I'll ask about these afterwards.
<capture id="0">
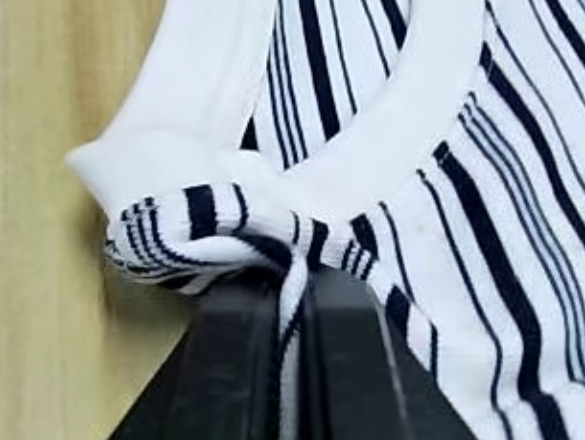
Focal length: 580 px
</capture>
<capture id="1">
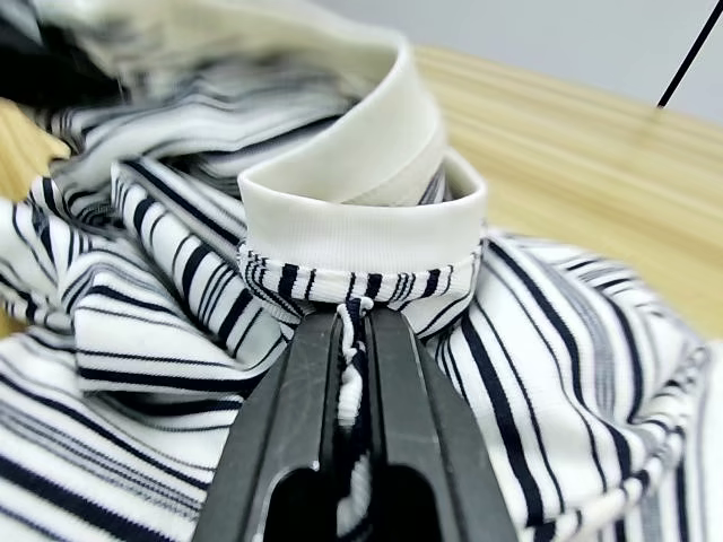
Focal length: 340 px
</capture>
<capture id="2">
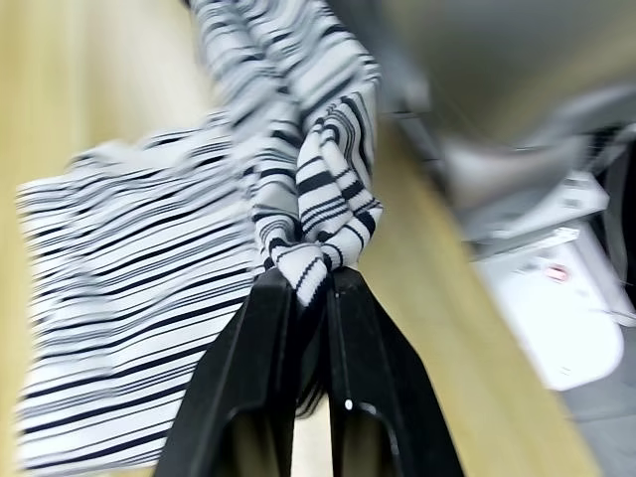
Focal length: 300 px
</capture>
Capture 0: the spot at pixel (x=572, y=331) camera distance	93 mm
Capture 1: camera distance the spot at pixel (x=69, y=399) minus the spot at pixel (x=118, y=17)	-27 mm
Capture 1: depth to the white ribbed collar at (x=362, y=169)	93 mm
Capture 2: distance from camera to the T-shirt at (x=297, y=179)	104 mm
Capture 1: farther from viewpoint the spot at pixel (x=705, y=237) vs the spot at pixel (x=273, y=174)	The spot at pixel (x=705, y=237)
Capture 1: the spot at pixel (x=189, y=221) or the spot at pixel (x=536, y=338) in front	The spot at pixel (x=536, y=338)
